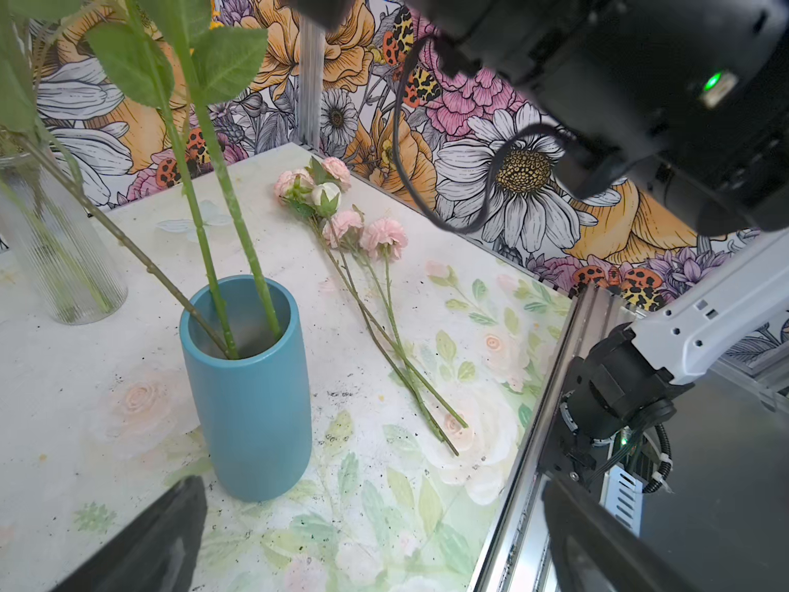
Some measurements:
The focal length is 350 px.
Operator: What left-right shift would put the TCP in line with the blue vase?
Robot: left 7.8 cm
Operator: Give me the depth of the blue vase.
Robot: 21.7 cm
